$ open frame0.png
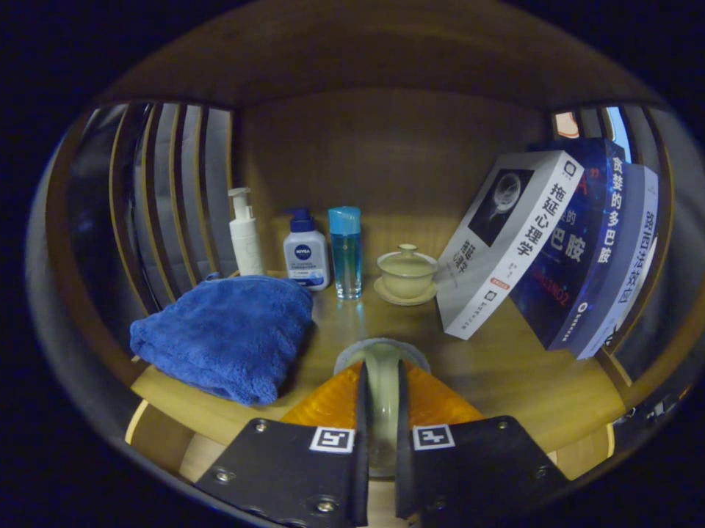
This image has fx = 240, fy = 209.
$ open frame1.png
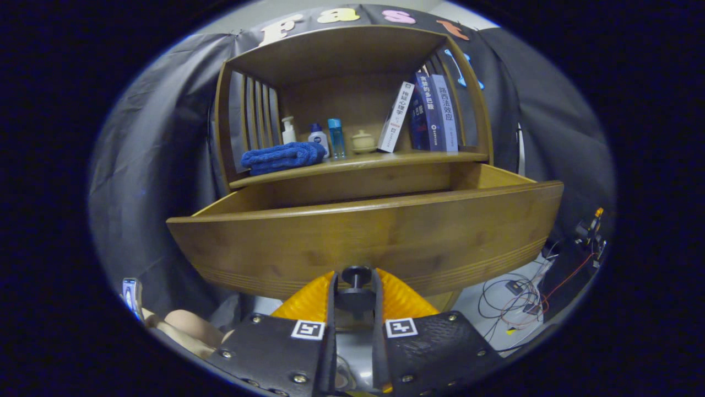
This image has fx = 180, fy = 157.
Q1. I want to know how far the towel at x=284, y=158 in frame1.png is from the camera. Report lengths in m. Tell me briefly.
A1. 0.346 m.

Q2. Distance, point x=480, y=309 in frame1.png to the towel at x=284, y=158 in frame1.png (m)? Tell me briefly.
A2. I get 1.032 m.

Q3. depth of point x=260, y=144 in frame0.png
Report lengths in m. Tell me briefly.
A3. 0.344 m from the camera.

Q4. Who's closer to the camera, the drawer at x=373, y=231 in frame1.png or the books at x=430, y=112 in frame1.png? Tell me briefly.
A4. Going with the drawer.

